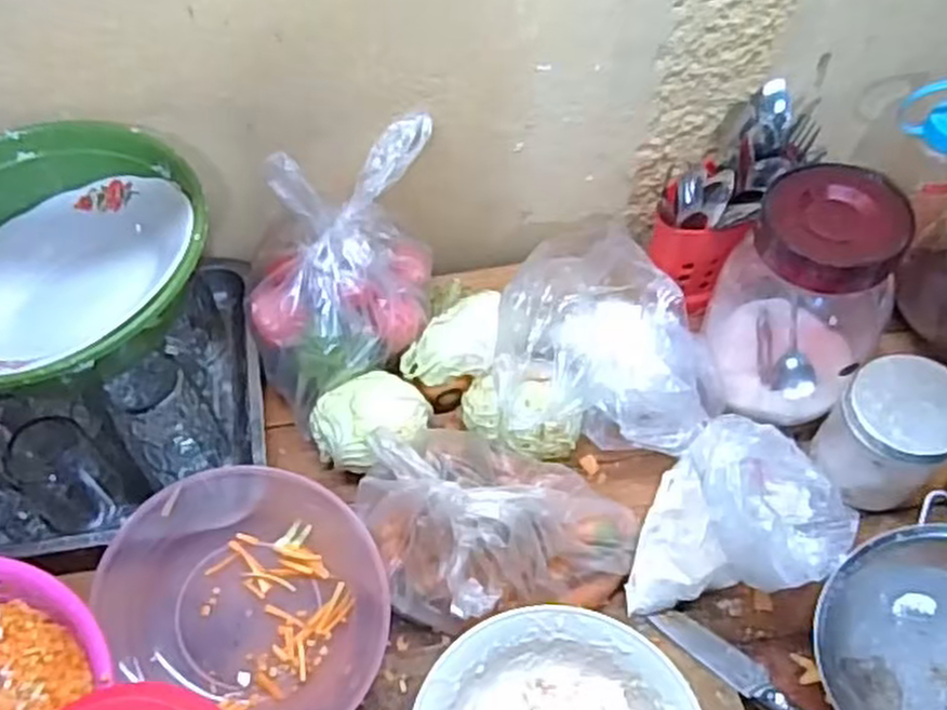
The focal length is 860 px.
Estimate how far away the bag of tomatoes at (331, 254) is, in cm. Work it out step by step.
Edge pixels: (428, 115), (302, 428)
Real size: about 28.5 cm
Size in pixels = sqrt((428 - 302)^2 + (428 - 115)^2) = 337 px
Distance from the camera = focal length * real size / size in pixels = 860 * 28.5 / 337 = 72.7 cm
